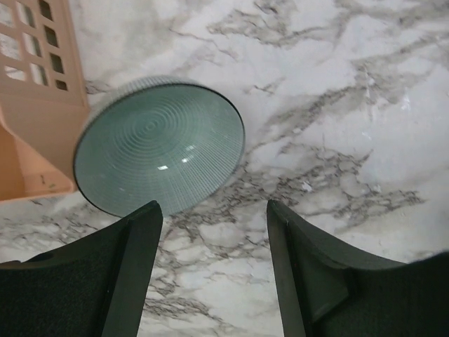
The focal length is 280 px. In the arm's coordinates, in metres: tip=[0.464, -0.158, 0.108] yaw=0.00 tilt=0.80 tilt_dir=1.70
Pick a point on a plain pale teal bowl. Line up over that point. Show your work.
Plain pale teal bowl: pixel (163, 140)
Where the gripper would land: (231, 185)
Offset right in the picture ≈ -0.052 m
Offset up in the picture ≈ 0.038 m
Picture right, in the arm's axes = (cos(yaw), sin(yaw)) = (cos(0.00), sin(0.00)) = (1.000, 0.000)
Picture up, in the arm's axes = (-sin(yaw), cos(yaw)) = (0.000, 1.000)
Move = offset right × picture right + offset up × picture up = -0.052 × (1.000, 0.000) + 0.038 × (0.000, 1.000) = (-0.052, 0.038) m
Goal = tip + move = (0.464, -0.158) + (-0.052, 0.038) = (0.412, -0.120) m
Length of the move = √((-0.052)² + 0.038²) = 0.064 m
Lined up before moving (within 0.02 m)? 0.064 ≥ 0.02, so no
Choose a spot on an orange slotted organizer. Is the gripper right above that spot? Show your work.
Orange slotted organizer: pixel (44, 108)
Where the gripper would land: (231, 185)
Offset right in the picture ≈ -0.127 m
Offset up in the picture ≈ 0.060 m
Picture right, in the arm's axes = (cos(yaw), sin(yaw)) = (cos(0.00), sin(0.00)) = (1.000, 0.000)
Picture up, in the arm's axes = (-sin(yaw), cos(yaw)) = (0.000, 1.000)
Move = offset right × picture right + offset up × picture up = -0.127 × (1.000, 0.000) + 0.060 × (0.000, 1.000) = (-0.127, 0.060) m
Goal = tip + move = (0.464, -0.158) + (-0.127, 0.060) = (0.337, -0.098) m
Length of the move = √((-0.127)² + 0.060²) = 0.140 m
Lined up (within 0.02 m)? 0.140 ≥ 0.02, so no
